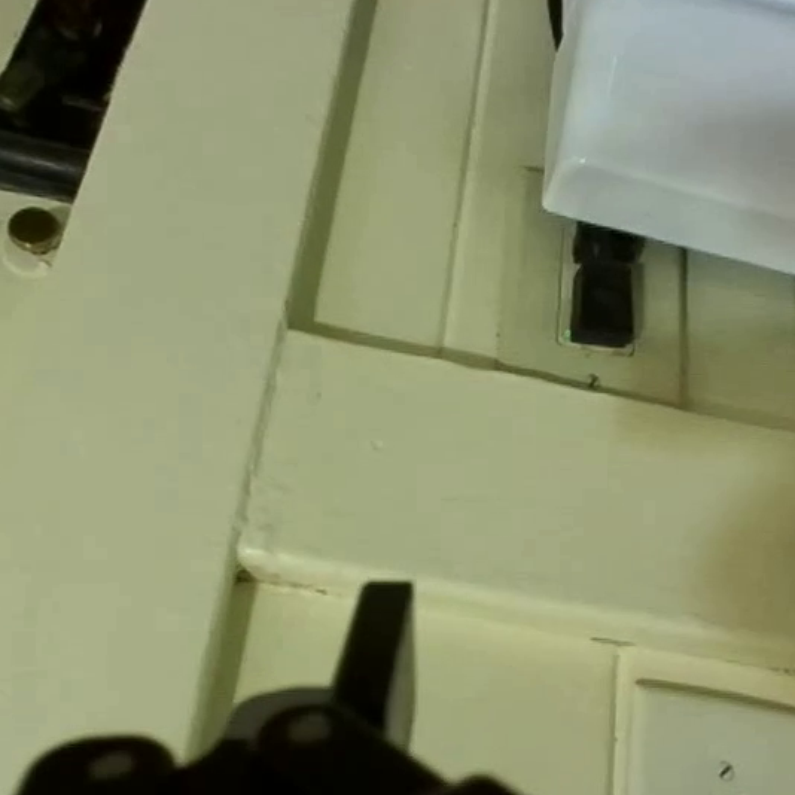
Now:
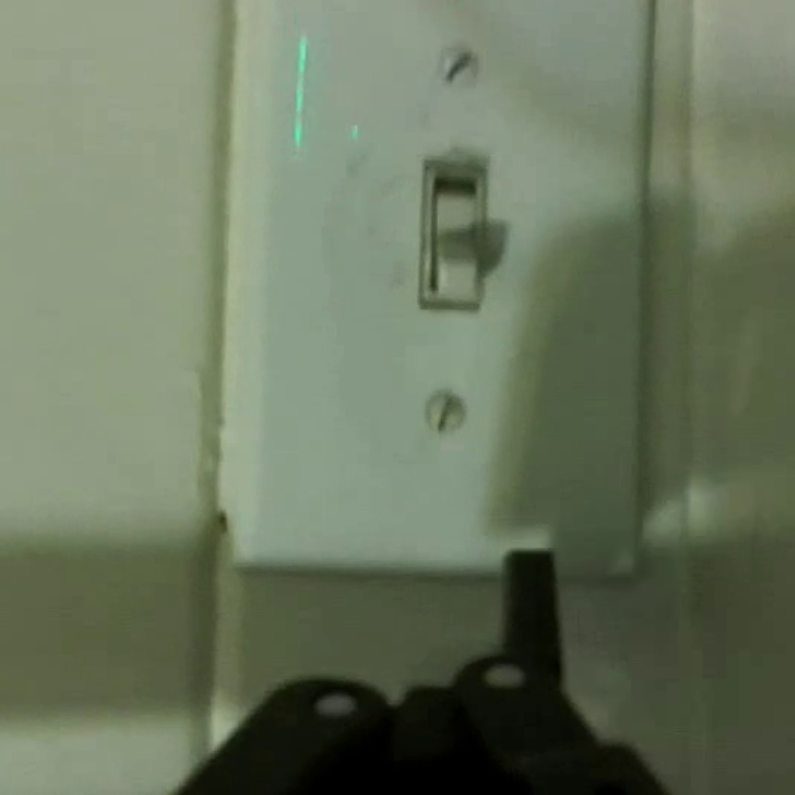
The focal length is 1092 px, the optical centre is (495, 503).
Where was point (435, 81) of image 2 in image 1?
[716, 776]
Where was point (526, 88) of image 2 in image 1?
[755, 778]
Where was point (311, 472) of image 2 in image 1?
out of view
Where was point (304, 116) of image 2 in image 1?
[653, 786]
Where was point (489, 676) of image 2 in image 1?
on the gripper
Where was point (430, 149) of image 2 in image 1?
out of view
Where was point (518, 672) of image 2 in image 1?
on the gripper
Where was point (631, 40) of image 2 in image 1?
out of view
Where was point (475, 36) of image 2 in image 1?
[731, 751]
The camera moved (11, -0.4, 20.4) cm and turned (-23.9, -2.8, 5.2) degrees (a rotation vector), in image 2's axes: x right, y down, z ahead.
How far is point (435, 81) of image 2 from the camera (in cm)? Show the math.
In image 1: (716, 776)
Lens distortion: small
Corrected for the turn = (716, 776) rotated by (23.9, 2.8, -5.2) degrees = (773, 290)
Disparity in x = 773 - 435 = 338 px
Pixels from centre = 773 - 495 = 278 px
Depth = (focal length × move right - pixels from centre × move ahead) / disparity = (1092 × 11 - 278 × 20.4) / 338 = (12012 - 5671.2) / 338 = 6340.8 / 338 = 18.8 cm
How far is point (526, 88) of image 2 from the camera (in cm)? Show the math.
In image 1: (755, 778)
Lens distortion: small
Corrected for the turn = (755, 778) rotated by (23.9, 2.8, -5.2) degrees = (812, 289)
Disparity in x = 812 - 526 = 286 px
Pixels from centre = 812 - 495 = 317 px
Depth = (focal length × move right - pixels from centre × move ahead) / disparity = (1092 × 11 - 317 × 20.4) / 286 = (12012 - 6466.8) / 286 = 5545.2 / 286 = 19.4 cm
